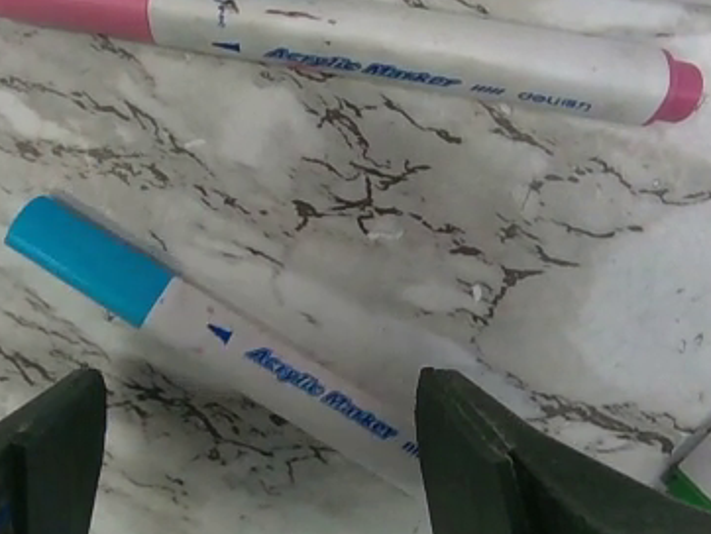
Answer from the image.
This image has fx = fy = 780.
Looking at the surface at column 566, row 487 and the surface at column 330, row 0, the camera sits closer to the surface at column 566, row 487.
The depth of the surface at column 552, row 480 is 9 cm.
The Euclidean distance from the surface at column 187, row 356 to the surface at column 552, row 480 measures 9 cm.
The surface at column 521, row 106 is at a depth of 14 cm.
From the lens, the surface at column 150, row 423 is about 16 cm away.
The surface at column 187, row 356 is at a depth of 15 cm.
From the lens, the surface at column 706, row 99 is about 14 cm away.
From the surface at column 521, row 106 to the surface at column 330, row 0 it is 4 cm.
